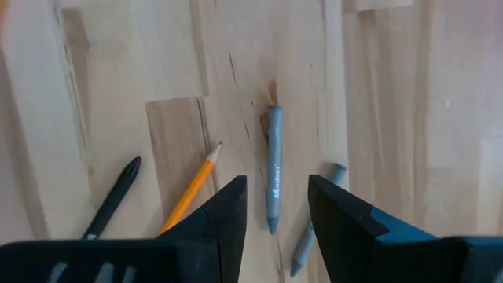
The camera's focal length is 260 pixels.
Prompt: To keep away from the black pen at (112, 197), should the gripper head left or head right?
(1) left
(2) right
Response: 2

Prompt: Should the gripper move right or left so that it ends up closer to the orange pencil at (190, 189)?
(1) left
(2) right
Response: 1

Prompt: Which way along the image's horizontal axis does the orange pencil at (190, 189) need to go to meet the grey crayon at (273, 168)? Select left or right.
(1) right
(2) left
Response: 1

